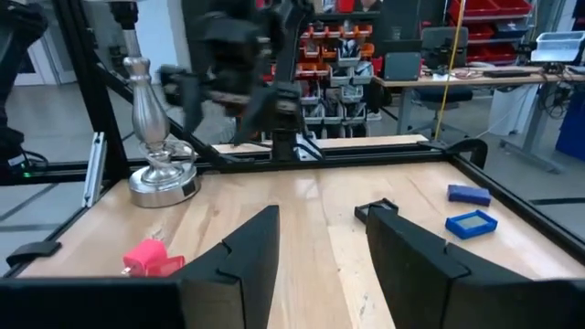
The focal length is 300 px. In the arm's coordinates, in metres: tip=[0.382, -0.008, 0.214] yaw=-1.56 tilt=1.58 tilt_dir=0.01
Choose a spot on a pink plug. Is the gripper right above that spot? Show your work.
Pink plug: pixel (149, 252)
Spot straight below the gripper: below the image
Error right in the image ≈ -0.196 m
Error up in the image ≈ 0.203 m
Image right, in the arm's axes = (cos(yaw), sin(yaw)) = (cos(-1.56), sin(-1.56)) = (0.011, -1.000)
Image up, in the arm's axes = (-sin(yaw), cos(yaw)) = (1.000, 0.011)
Move = error right * image right + error up * image up = -0.196 * (0.011, -1.000) + 0.203 * (1.000, 0.011) = (0.201, 0.198) m
Goal = tip + move = (0.382, -0.008) + (0.201, 0.198) = (0.583, 0.190) m
Distance to move = sqrt(0.201^2 + 0.198^2) = 0.282 m
Lined up (within 0.02 m)? 0.282 >= 0.02, so no
